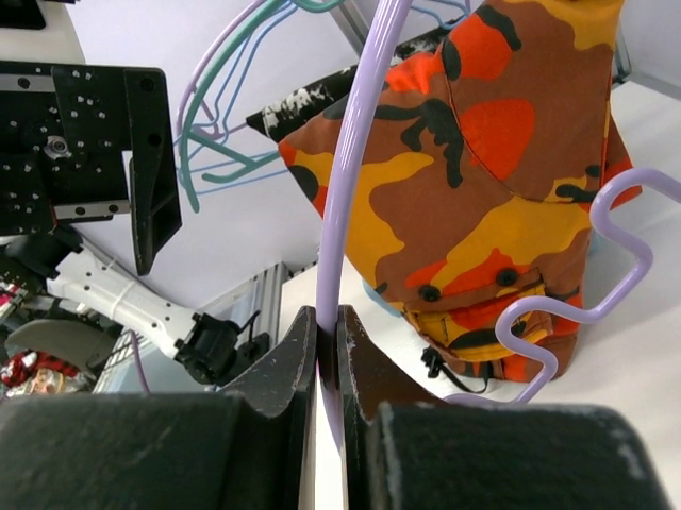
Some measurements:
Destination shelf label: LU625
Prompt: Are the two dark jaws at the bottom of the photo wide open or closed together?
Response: closed together

Prompt: Determine the distance from the lilac rod located at (x=342, y=181) to the camouflage garment located at (x=511, y=159). [m]
Response: Roughly 0.241 m

Prompt: Point (x=309, y=162) is how far from the camera? [m]
Response: Roughly 0.335 m

Prompt: Roughly how much farther back than the lilac rod located at (x=342, y=181) is the camouflage garment located at (x=511, y=159)? [m]
Response: Roughly 0.198 m

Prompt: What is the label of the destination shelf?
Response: LU625

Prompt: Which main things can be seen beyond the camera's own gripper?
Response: plastic hangers, camouflage garment, white and black robot arm

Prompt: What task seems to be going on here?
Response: putting a garment on a hanger

